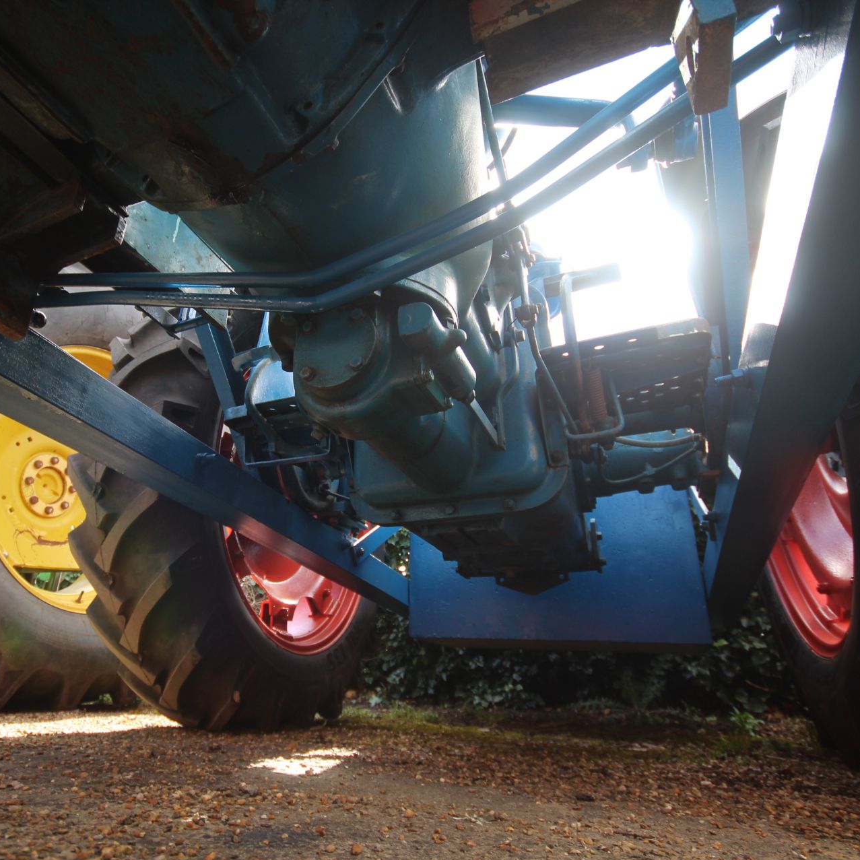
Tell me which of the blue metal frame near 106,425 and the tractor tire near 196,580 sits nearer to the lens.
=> the blue metal frame
